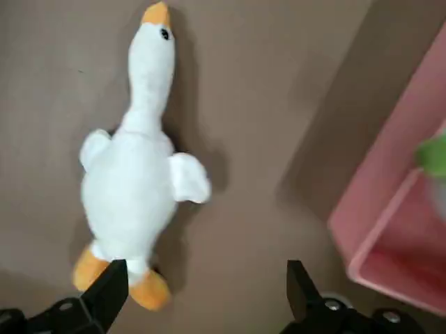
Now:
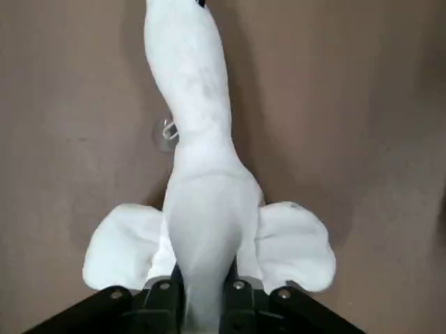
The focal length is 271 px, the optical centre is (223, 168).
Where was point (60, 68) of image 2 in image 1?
[77, 22]
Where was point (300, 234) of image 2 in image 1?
[185, 158]
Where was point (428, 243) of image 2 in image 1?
[270, 195]
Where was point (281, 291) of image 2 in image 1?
on the gripper
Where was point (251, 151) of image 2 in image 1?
[181, 110]
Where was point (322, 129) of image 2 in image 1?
[226, 110]
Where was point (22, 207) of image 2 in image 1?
[30, 102]
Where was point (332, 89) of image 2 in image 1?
[238, 87]
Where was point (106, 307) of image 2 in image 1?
on the gripper
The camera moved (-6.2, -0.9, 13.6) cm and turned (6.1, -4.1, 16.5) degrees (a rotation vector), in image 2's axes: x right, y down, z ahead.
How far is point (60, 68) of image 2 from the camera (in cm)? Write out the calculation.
Match in image 1: (77, 22)
Lens distortion: small
Without the rotation = (77, 22) rotated by (-6.1, 4.1, -16.5) degrees = (78, 102)
Parallax in y = 102 - 68 = 34 px
Pixels from centre = 102 - 168 = -66 px
Depth = (focal length × move down - pixels from centre × move ahead) / parallax = (271 × (-0.9) - (-66) × 13.6) / 34 = (-243.9 - (-897.6)) / 34 = 653.7 / 34 = 19.2 cm
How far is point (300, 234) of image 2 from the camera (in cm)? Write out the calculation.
Match in image 1: (185, 158)
Lens distortion: small
Without the rotation = (185, 158) rotated by (-6.1, 4.1, -16.5) degrees = (207, 195)
Parallax in x = 207 - 300 = -93 px
Pixels from centre = 207 - 223 = -16 px
Depth = (focal length × move right - pixels from centre × move ahead) / parallax = (271 × (-6.2) - (-16) × 13.6) / (-93) = (-1680.2 - (-217.6)) / (-93) = -1462.6 / (-93) = 15.7 cm
